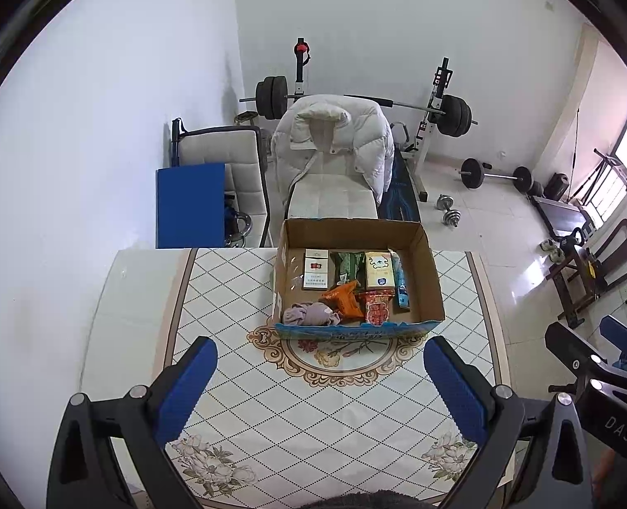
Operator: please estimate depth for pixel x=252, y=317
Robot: 560 millimeters, roughly.
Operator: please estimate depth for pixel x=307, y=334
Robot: 482 millimeters, roughly.
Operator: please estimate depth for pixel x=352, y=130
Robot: 1090 millimeters, roughly.
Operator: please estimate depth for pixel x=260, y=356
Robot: 507 millimeters, roughly.
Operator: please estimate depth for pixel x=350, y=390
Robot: 465 millimeters, roughly.
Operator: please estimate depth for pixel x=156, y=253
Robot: 663 millimeters, roughly.
